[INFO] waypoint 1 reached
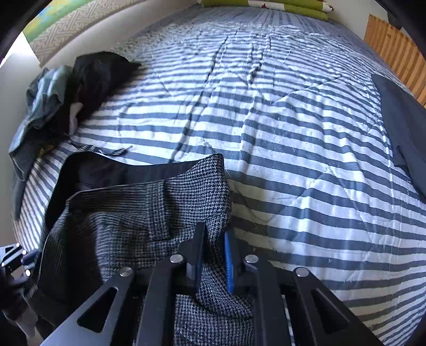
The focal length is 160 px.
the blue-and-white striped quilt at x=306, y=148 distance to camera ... 15 cm
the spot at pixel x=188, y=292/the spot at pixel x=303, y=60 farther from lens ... The spot at pixel x=303, y=60
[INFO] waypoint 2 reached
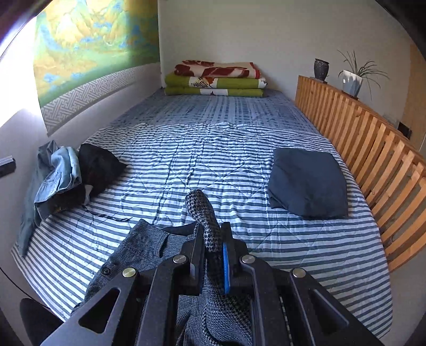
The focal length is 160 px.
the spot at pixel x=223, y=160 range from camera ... 56 cm
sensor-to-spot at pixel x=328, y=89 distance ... 64 cm
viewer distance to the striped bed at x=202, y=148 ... 62 cm
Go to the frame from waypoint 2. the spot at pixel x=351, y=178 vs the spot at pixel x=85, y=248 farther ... The spot at pixel x=351, y=178
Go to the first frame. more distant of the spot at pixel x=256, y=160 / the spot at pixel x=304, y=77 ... The spot at pixel x=304, y=77
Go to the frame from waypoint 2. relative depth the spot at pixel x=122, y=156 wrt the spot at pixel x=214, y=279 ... 51 cm
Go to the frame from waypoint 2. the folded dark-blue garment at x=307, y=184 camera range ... 42 cm
